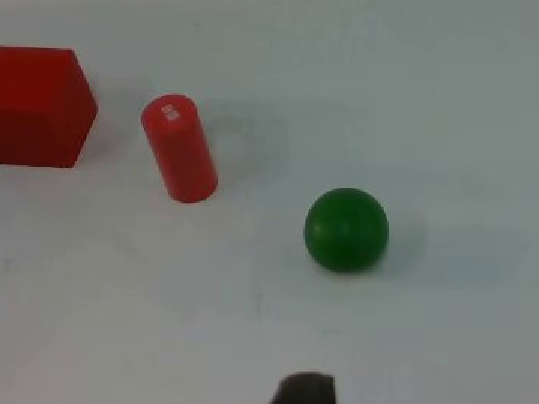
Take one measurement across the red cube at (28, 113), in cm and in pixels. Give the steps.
True span ≈ 6.6 cm
Edge pixels: (26, 164), (32, 48)
Span in the image = √((32 - 26)² + (164 - 48)²) = 116 px
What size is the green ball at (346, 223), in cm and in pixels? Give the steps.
True span ≈ 4.3 cm
Edge pixels: (346, 188), (346, 272)
Span in the image = 272 - 188 = 84 px
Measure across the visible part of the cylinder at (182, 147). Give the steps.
True span ≈ 2.7 cm
Edge pixels: (155, 157), (204, 140)
Span in the image = √((204 - 155)² + (157 - 140)²) = 52 px
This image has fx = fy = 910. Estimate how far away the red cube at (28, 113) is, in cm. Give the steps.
Depth = focal length · true span / span in the image = 910 · 6.6 / 116 = 51.8 cm
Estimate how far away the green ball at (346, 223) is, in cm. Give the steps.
Depth = focal length · true span / span in the image = 910 · 4.3 / 84 = 46.6 cm
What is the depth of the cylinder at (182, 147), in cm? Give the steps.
Depth = focal length · true span / span in the image = 910 · 2.7 / 52 = 47.2 cm
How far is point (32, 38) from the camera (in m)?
0.614
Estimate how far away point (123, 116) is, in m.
0.563
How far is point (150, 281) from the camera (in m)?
0.481
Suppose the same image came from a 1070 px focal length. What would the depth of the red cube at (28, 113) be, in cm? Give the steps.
Depth = focal length · true span / span in the image = 1070 · 6.6 / 116 = 60.9 cm
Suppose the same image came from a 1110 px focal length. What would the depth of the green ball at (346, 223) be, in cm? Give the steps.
Depth = focal length · true span / span in the image = 1110 · 4.3 / 84 = 56.8 cm
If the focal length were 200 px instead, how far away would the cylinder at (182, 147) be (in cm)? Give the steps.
Depth = focal length · true span / span in the image = 200 · 2.7 / 52 = 10.4 cm
